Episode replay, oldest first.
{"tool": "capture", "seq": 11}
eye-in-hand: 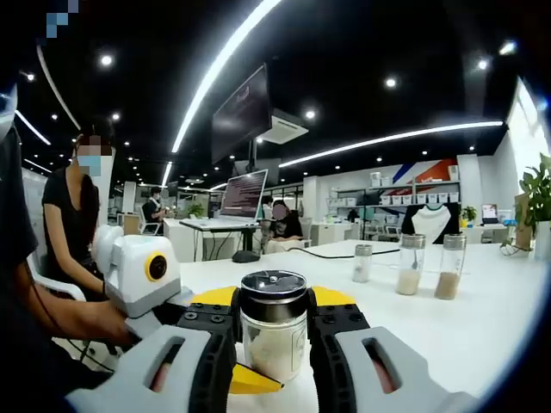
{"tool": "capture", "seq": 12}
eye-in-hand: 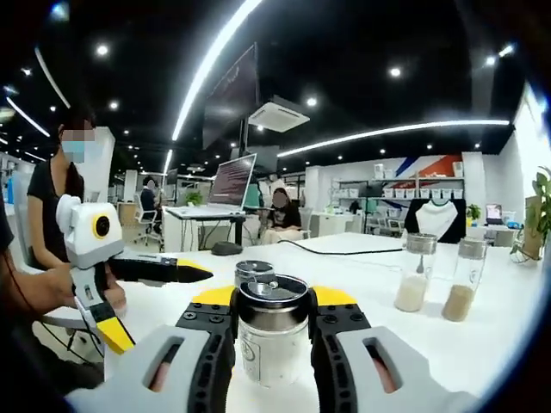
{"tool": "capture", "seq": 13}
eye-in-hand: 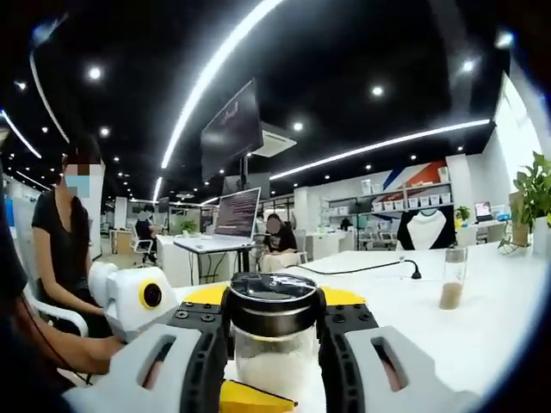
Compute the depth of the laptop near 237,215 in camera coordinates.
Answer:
The laptop near 237,215 sits about 84 centimetres away.
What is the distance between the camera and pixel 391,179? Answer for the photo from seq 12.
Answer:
Approximately 427 centimetres.
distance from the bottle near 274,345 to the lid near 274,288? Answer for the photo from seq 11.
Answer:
The distance is about 4 centimetres.
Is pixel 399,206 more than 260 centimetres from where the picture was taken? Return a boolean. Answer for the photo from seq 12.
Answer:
true
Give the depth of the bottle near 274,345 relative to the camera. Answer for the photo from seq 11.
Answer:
The depth is 9 centimetres.
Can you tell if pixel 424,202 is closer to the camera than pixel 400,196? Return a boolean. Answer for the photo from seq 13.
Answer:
true
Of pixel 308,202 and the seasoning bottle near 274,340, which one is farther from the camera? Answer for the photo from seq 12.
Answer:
Pixel 308,202 is further.
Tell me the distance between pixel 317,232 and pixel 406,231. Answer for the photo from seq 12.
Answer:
Best guess: 258 centimetres.
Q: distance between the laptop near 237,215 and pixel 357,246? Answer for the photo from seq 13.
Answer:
About 362 centimetres, straight-line.
